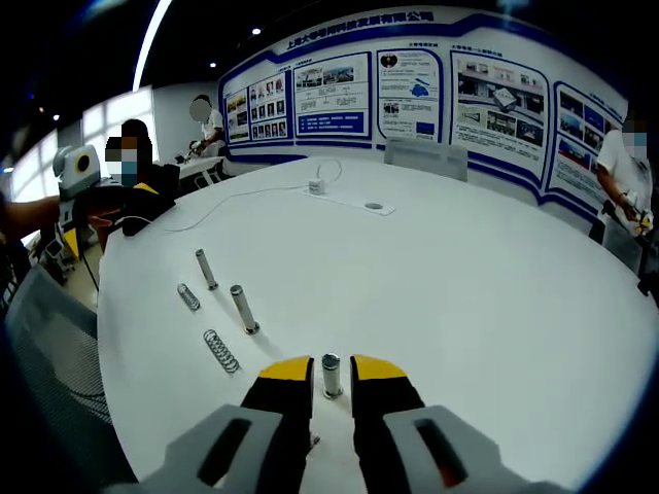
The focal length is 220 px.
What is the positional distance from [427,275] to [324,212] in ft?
0.869

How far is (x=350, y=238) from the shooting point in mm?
368

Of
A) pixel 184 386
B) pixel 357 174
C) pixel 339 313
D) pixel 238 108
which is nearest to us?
pixel 184 386

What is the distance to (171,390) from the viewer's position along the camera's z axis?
134 millimetres

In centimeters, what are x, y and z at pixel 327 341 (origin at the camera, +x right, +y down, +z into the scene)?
(-0.5, 8.4, 20.0)

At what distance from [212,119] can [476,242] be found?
3.005 metres

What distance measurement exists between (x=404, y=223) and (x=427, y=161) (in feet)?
2.344

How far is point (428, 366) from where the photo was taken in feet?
0.550

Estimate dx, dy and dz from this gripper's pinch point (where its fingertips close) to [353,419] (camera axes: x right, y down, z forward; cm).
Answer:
(1.2, 6.6, 0.8)

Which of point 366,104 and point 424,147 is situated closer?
point 424,147

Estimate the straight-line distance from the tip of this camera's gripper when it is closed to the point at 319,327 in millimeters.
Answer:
91

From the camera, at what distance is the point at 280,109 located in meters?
2.594

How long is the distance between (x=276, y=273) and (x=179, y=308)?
0.478ft

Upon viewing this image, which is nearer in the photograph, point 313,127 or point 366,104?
point 366,104

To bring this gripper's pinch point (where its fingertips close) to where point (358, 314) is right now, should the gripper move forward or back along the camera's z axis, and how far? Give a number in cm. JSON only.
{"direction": "forward", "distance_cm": 10.3}

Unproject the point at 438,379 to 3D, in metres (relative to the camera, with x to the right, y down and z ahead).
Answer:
(0.094, 0.112, 0.156)

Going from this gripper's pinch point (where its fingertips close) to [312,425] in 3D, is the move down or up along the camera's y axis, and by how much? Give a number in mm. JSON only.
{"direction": "down", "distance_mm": 70}

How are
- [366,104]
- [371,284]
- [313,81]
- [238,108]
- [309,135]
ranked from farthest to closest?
1. [238,108]
2. [309,135]
3. [313,81]
4. [366,104]
5. [371,284]

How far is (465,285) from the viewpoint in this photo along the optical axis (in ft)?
0.845

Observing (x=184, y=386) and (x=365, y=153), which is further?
(x=365, y=153)

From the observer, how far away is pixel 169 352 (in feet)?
0.557

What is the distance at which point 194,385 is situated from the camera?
0.145m

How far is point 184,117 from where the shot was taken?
2960 mm

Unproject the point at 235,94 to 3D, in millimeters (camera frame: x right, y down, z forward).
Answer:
(-1870, -3072, 2985)

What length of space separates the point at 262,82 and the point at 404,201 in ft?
11.558

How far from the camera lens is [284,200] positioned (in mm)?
541

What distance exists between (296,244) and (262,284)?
10.5 cm
